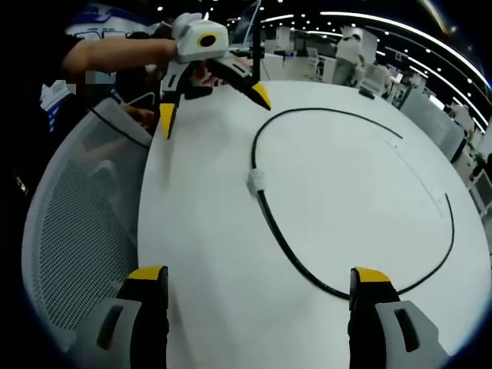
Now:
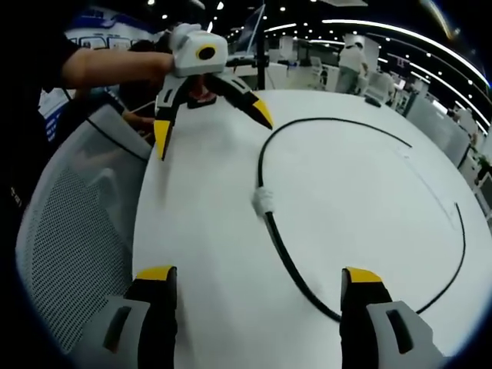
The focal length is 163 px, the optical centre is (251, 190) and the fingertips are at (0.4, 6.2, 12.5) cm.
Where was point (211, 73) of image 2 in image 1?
[212, 58]
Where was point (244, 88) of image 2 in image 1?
[244, 71]
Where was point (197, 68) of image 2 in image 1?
[199, 54]
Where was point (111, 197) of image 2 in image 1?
[112, 187]
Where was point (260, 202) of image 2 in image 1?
[253, 182]
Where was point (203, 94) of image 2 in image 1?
[205, 78]
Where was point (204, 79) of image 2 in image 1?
[206, 64]
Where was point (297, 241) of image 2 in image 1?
[291, 224]
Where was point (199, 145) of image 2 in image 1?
[198, 134]
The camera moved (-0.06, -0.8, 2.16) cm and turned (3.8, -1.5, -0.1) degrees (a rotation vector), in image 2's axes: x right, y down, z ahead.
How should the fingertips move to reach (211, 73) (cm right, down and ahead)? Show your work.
Same point in image 1: (212, 58)
Lens distortion: too large to triangulate
Depth ≈ 19.7 cm
Right of the camera ≈ -6.3 cm
Down from the camera ≈ -18.0 cm
From the fingertips = (right, down, depth) − fingertips = (-6.3, -18.0, 19.7) − (0.4, 6.2, 12.5) = (-6.7, -24.2, 7.2) cm
Between the fingers? no
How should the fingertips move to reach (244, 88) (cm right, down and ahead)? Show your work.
Same point in image 1: (244, 71)
Lens distortion: too large to triangulate
Depth ≈ 21.8 cm
Right of the camera ≈ -1.2 cm
Down from the camera ≈ -16.0 cm
From the fingertips = (right, down, depth) − fingertips = (-1.2, -16.0, 21.8) − (0.4, 6.2, 12.5) = (-1.6, -22.2, 9.3) cm
Between the fingers? no
